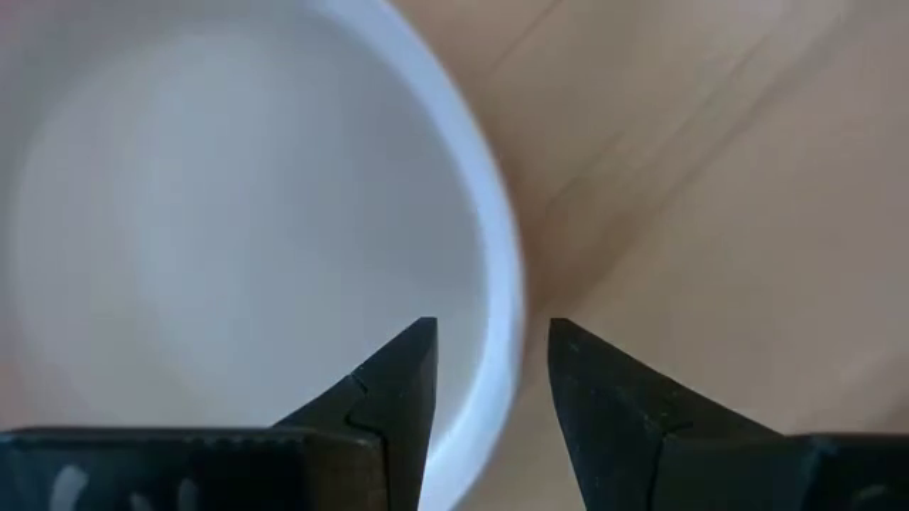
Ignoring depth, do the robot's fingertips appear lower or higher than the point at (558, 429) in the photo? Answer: higher
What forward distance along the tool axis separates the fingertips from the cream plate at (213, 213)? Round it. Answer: 3 centimetres
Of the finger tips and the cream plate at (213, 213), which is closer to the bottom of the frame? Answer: the finger tips
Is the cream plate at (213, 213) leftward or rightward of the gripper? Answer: left
